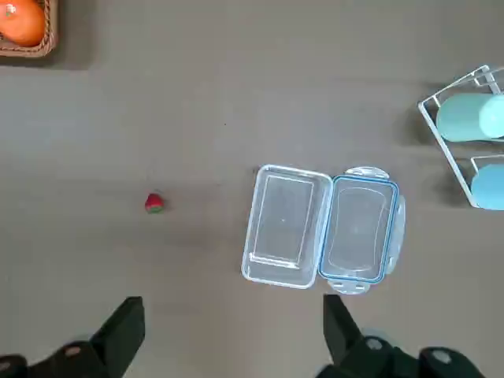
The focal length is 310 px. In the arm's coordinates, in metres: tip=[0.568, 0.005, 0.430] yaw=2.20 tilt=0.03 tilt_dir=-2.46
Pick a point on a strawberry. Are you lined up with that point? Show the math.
Strawberry: at (155, 203)
Spot straight below the gripper: (249, 200)
Offset right in the picture ≈ -0.173 m
Offset up in the picture ≈ -0.003 m
Picture right, in the arm's axes = (cos(yaw), sin(yaw)) = (cos(2.20), sin(2.20)) = (-0.589, 0.808)
Picture up, in the arm's axes = (-sin(yaw), cos(yaw)) = (-0.808, -0.589)
Move = offset right × picture right + offset up × picture up = -0.173 × (-0.589, 0.808) + (-0.003) × (-0.808, -0.589) = (0.104, -0.138) m
Target = tip + move = (0.568, 0.005) + (0.104, -0.138) = (0.672, -0.133) m
Length of the move = √(0.104² + (-0.138)²) = 0.173 m
Lined up (within 0.02 m)? 0.173 ≥ 0.02, so no
